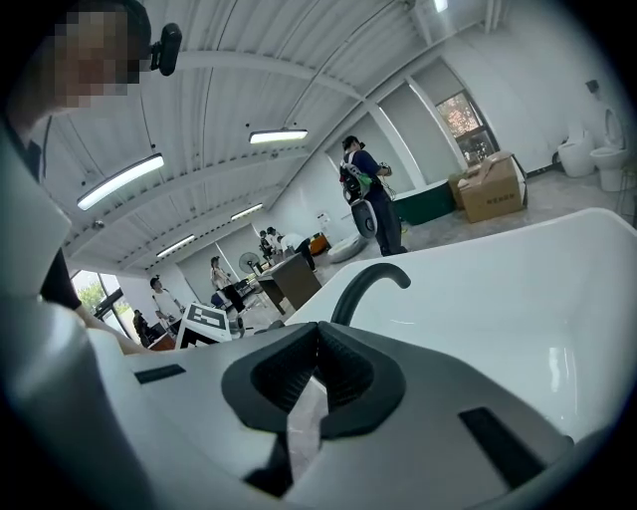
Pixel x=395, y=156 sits 2732 millimeters from the camera.
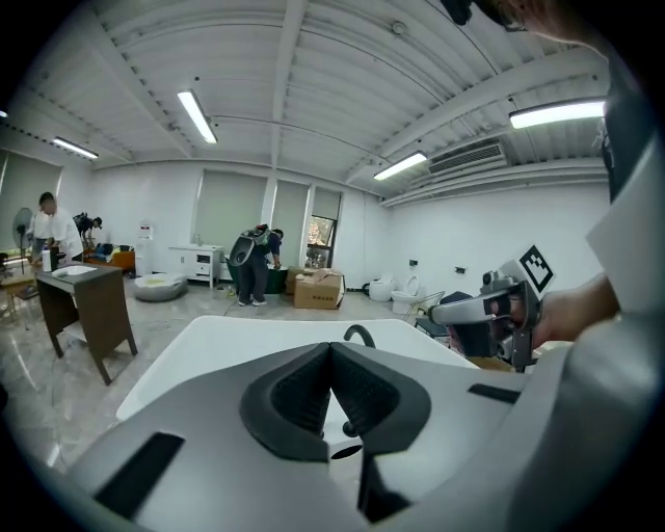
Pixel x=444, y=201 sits 2693 millimeters from the camera.
